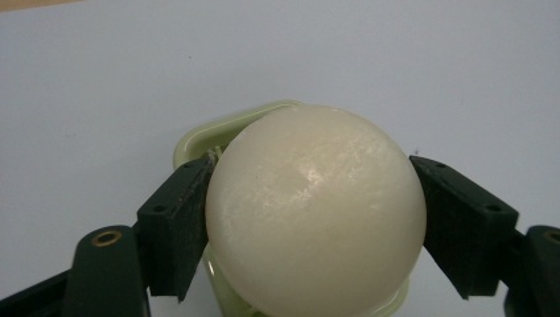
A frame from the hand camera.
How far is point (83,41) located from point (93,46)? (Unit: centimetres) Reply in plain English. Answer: The actual distance between point (83,41) and point (93,46) is close to 0.9 centimetres.
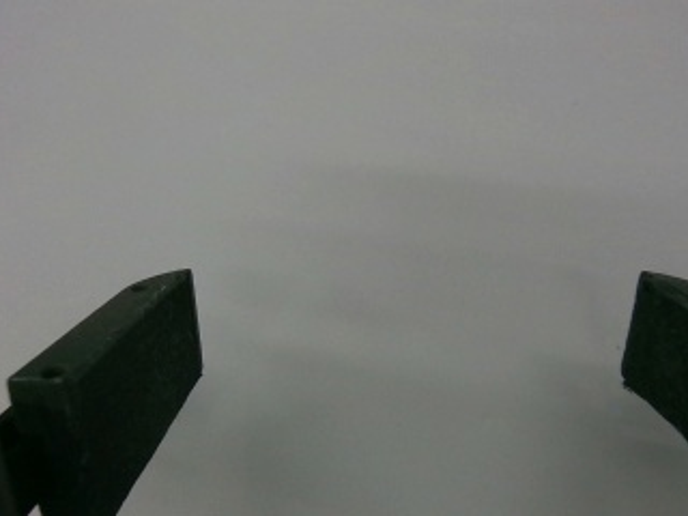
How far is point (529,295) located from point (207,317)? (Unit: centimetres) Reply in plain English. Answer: The actual distance between point (529,295) and point (207,317) is close to 8.6 centimetres.
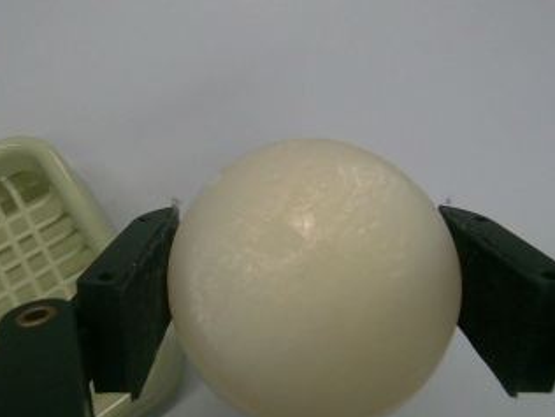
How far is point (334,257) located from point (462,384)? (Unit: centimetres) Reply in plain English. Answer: The actual distance between point (334,257) and point (462,384) is close to 12.5 centimetres.
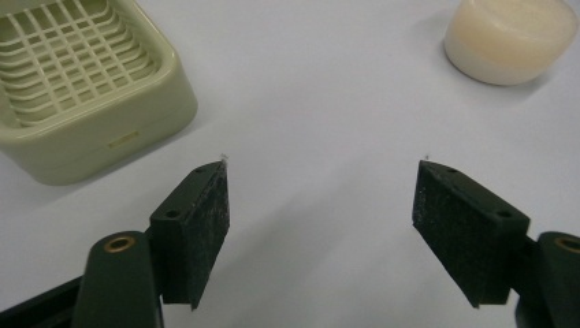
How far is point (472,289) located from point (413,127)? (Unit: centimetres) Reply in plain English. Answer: The actual distance between point (472,289) and point (413,127) is close to 11.1 centimetres.
